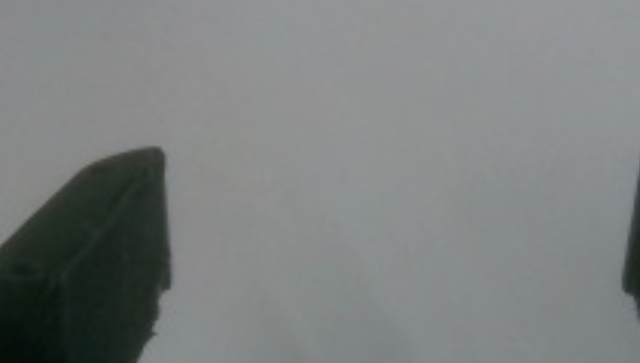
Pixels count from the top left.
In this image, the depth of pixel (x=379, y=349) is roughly 19.3cm.
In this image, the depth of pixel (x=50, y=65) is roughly 25.4cm.
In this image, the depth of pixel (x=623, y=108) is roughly 25.9cm.
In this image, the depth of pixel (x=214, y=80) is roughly 25.5cm.
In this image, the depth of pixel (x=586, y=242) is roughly 21.9cm.
